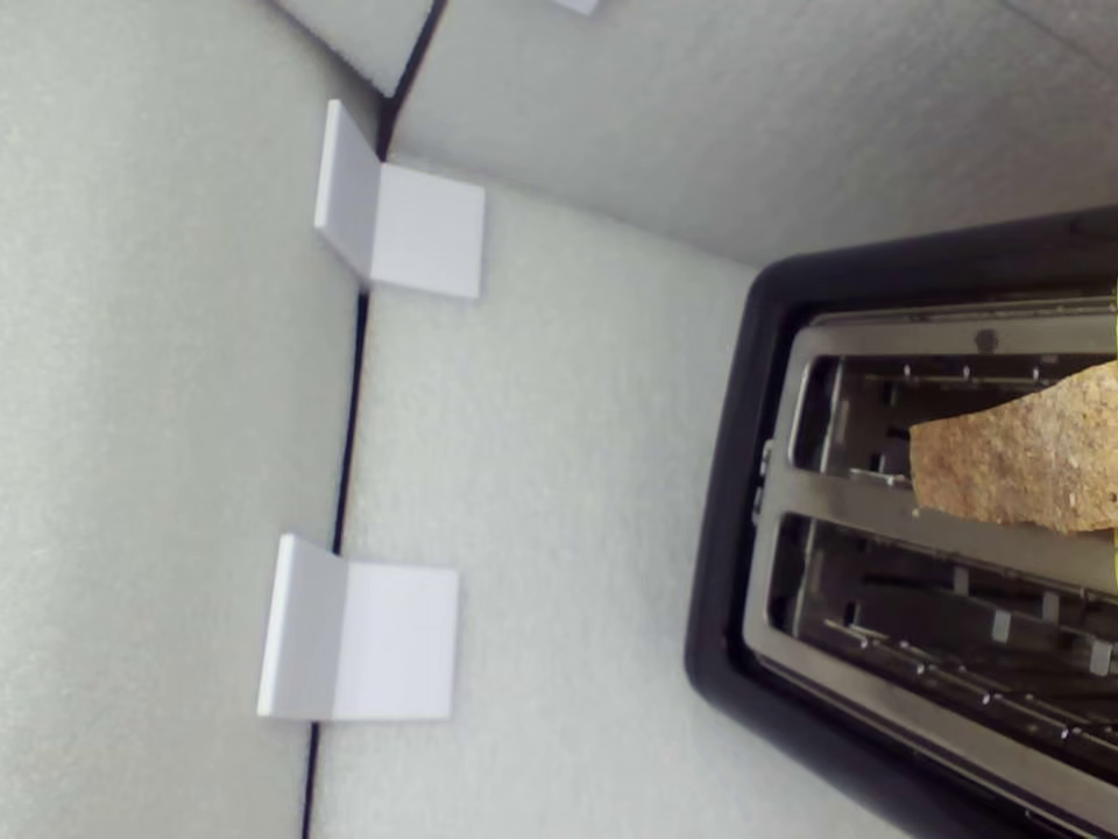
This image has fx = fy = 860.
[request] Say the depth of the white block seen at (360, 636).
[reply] 401 mm
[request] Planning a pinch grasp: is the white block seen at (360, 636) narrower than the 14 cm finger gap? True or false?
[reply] True
